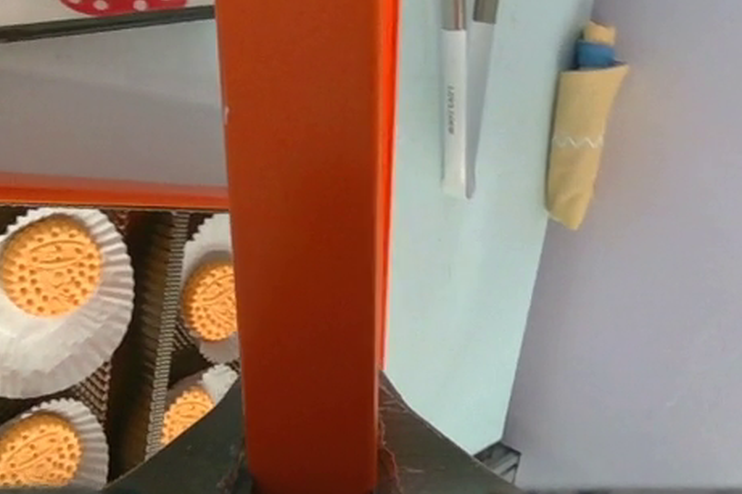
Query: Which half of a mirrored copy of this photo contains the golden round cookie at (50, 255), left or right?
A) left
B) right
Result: B)
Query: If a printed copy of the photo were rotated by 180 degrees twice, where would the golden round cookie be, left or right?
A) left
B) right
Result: A)
